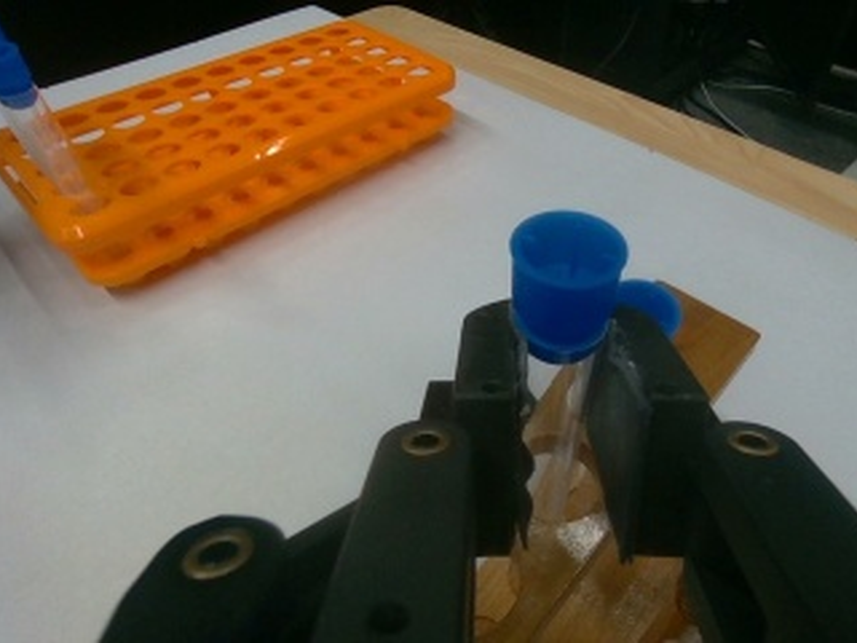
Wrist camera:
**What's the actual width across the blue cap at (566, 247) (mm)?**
14 mm

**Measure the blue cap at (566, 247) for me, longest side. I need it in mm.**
21 mm

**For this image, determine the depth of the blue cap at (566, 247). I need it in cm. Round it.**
8 cm

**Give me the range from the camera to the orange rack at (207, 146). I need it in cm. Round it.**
31 cm

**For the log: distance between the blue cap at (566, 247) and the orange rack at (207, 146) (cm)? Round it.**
29 cm

